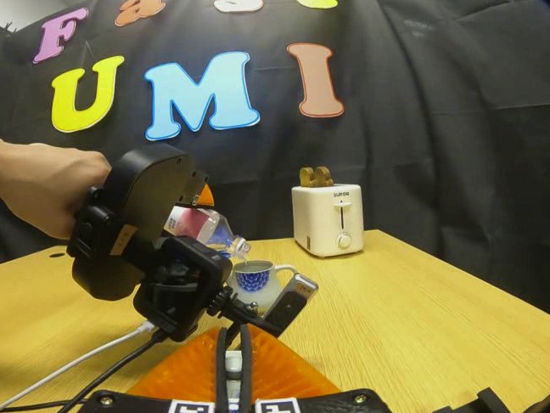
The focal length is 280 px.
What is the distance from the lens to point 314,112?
2.612 ft

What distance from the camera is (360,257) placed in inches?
21.90

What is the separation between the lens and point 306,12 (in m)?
0.789

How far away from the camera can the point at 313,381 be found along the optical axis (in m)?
0.083

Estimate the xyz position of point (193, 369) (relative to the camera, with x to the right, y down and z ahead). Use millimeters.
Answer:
(-30, 75, 88)

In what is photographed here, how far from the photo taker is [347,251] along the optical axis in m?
0.569

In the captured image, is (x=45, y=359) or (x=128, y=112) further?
(x=128, y=112)

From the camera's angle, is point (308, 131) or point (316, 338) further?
point (308, 131)

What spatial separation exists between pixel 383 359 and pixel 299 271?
0.994 feet

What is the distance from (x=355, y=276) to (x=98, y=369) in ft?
1.359

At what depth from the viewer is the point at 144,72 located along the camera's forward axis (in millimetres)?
724

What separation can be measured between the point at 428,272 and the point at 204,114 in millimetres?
732

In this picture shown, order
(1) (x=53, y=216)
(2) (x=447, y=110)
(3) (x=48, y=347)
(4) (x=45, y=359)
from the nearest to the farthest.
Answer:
(1) (x=53, y=216) → (4) (x=45, y=359) → (3) (x=48, y=347) → (2) (x=447, y=110)

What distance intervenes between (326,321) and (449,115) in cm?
75.9

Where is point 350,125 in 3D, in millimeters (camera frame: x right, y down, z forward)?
(250, -289, 814)

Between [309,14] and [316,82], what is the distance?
0.375 meters

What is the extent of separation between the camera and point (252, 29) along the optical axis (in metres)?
0.769

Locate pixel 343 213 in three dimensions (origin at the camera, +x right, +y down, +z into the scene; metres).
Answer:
(0.144, 0.017, 0.558)

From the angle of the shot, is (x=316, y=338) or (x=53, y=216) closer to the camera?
(x=53, y=216)

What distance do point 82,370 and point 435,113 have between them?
1.015 metres

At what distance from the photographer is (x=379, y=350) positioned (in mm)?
225

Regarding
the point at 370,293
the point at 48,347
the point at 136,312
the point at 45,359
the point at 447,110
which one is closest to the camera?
the point at 45,359

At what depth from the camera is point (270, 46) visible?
77.4 cm
